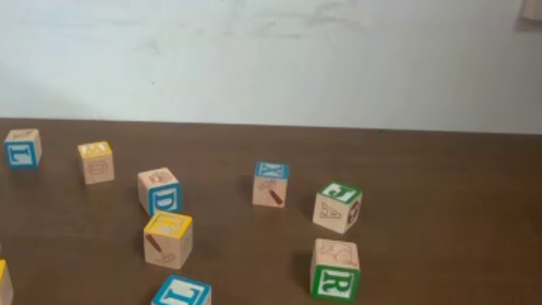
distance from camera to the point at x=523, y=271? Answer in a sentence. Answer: In camera coordinates, the point at x=523, y=271 has a depth of 41.2 cm.
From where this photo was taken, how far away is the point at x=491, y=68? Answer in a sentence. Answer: The distance from the camera to the point at x=491, y=68 is 66.7 cm.
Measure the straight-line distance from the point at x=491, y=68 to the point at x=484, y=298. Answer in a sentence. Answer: The distance separating the point at x=491, y=68 and the point at x=484, y=298 is roughly 38.0 cm.
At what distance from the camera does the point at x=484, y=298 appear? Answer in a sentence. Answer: Along the camera's viewing axis, the point at x=484, y=298 is 37.7 cm out.
